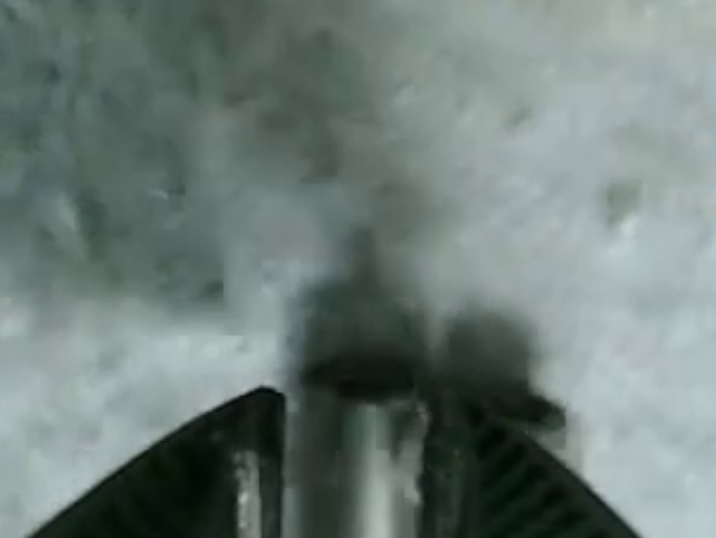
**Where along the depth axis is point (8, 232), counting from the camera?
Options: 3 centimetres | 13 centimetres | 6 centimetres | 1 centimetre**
13 centimetres

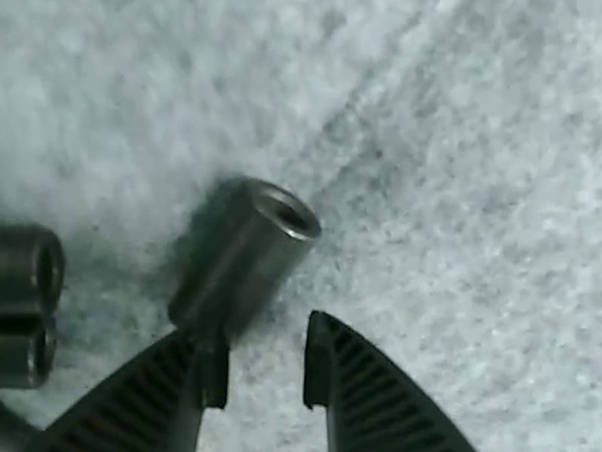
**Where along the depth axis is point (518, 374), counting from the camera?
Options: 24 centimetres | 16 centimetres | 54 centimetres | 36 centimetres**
16 centimetres

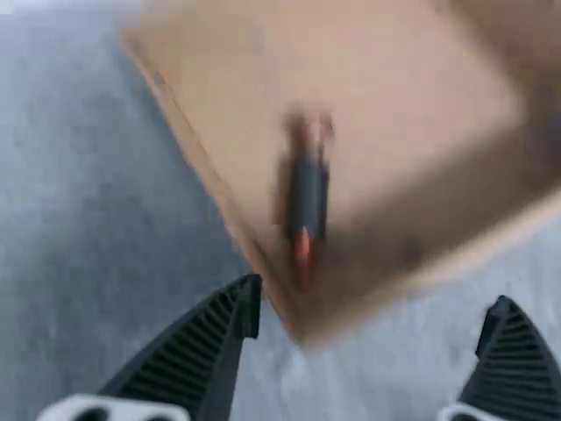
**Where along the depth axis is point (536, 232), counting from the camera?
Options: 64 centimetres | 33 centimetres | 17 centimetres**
17 centimetres

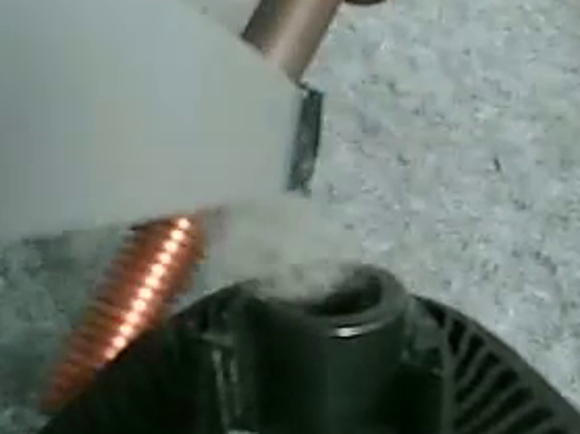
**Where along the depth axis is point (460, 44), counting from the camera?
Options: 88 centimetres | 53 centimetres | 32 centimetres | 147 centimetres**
32 centimetres

